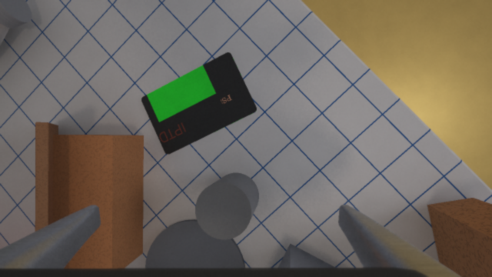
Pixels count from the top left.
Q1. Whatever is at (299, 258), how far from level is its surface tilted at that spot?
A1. 90°

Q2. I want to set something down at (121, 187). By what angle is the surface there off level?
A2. 90°

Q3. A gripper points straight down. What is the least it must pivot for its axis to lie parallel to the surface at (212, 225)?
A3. 90°

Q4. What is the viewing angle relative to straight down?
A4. 8°

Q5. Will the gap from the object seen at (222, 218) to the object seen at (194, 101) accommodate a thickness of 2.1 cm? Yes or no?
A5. yes

